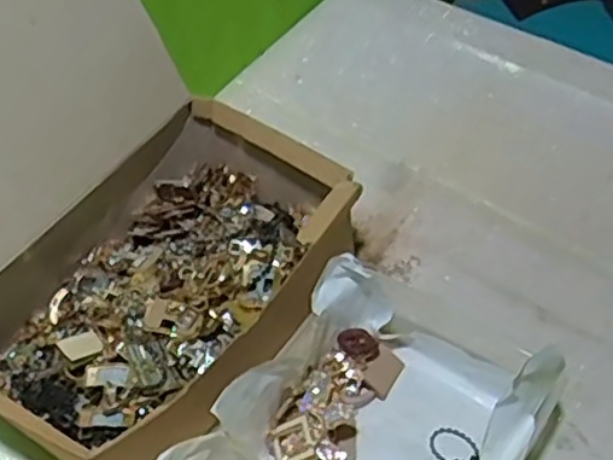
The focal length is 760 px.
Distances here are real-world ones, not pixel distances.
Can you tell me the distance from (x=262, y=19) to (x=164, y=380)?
0.47 meters

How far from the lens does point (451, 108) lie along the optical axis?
32.91 inches

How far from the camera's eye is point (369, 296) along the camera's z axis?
0.64 meters

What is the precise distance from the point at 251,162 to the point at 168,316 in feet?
0.61

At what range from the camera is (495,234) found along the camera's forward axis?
737 millimetres

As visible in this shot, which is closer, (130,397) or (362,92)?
(130,397)

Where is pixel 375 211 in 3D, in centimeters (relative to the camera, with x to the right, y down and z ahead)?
(6.6, -1.5, 75.1)

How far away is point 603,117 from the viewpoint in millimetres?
794

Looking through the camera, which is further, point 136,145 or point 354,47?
point 354,47

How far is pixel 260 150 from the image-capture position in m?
0.70

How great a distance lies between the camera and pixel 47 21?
62.0 centimetres

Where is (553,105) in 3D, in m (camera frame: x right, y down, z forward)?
(0.250, -0.123, 0.808)

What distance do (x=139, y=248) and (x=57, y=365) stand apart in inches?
5.77

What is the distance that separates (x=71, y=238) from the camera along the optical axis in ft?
2.24

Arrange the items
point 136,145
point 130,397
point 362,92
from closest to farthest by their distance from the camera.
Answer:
point 130,397 < point 136,145 < point 362,92

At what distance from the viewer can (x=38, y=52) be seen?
0.62 meters

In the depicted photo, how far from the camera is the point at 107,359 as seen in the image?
23.76 inches

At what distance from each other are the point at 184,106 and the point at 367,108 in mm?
228

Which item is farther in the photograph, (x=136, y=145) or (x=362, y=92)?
(x=362, y=92)

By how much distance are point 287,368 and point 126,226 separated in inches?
9.36

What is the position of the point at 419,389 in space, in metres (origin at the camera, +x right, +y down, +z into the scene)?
(0.095, 0.136, 0.636)

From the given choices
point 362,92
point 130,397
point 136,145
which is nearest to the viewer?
point 130,397

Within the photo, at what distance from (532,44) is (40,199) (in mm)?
540
